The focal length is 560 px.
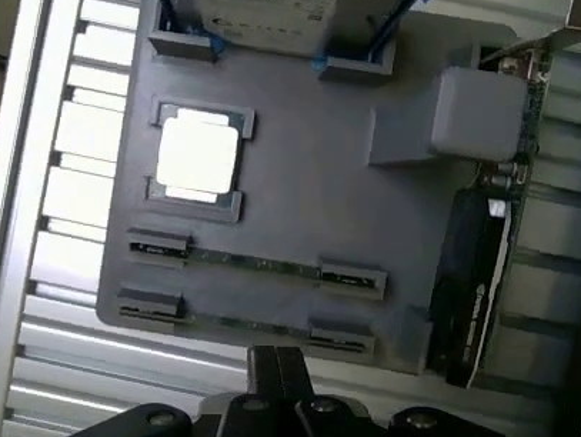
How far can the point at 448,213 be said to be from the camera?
1.090 feet

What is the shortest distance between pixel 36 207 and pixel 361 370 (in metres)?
0.218

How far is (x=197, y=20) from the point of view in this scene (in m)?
0.275

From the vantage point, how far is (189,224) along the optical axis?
0.321 metres

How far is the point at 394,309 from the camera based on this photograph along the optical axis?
334mm

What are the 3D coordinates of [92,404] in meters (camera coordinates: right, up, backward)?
(-0.121, -0.114, -0.333)

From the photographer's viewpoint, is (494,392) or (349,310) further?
(494,392)

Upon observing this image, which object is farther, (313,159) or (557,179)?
(557,179)

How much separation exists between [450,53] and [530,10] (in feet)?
0.191

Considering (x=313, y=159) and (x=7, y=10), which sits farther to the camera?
(x=7, y=10)

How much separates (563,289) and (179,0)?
27.5cm

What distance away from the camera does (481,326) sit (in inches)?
10.45

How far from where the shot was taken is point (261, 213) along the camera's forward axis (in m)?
0.324

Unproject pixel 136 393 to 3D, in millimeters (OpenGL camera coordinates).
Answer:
(-93, -106, -334)

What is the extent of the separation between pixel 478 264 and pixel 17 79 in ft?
0.893

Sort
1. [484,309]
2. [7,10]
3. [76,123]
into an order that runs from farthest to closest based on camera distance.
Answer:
[7,10], [76,123], [484,309]

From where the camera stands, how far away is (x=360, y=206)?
328mm

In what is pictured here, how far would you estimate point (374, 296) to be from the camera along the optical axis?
1.026 feet

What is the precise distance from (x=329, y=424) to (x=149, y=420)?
33mm

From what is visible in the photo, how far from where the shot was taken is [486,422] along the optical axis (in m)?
0.355

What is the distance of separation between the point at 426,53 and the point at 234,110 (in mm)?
114

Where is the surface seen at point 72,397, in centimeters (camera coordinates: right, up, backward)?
(-13.3, -11.0, -33.3)

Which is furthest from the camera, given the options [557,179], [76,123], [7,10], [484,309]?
[7,10]
